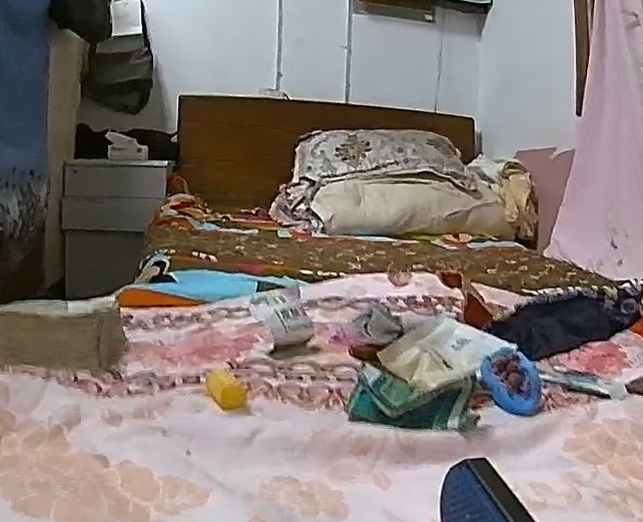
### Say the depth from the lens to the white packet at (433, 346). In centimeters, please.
approx. 37.7 cm

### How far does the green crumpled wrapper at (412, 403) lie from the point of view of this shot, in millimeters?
approx. 292 mm

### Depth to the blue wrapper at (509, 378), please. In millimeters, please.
approx. 329 mm

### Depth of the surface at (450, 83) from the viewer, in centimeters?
approx. 300.1 cm

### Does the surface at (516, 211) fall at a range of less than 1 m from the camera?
nope

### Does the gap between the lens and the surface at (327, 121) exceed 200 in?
nope

